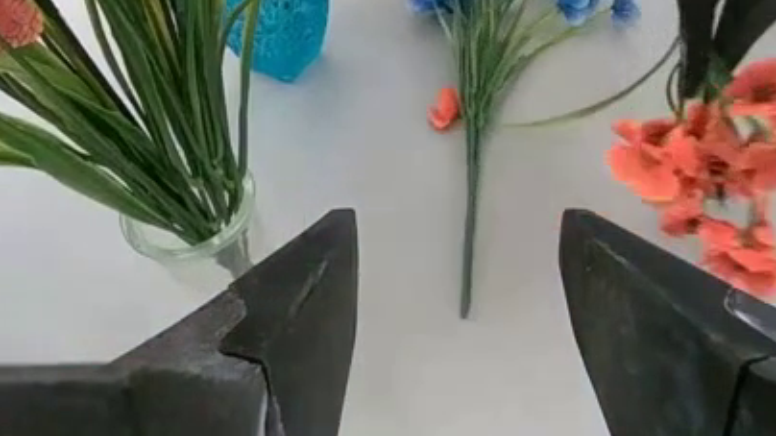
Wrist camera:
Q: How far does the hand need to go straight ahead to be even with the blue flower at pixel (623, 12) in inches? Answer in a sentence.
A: The gripper's remaining advance to be level with the blue flower at pixel (623, 12) is 14.2 inches.
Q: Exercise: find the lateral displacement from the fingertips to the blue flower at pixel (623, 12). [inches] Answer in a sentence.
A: The horizontal offset in the image from the tool tip to the blue flower at pixel (623, 12) is 5.9 inches to the right.
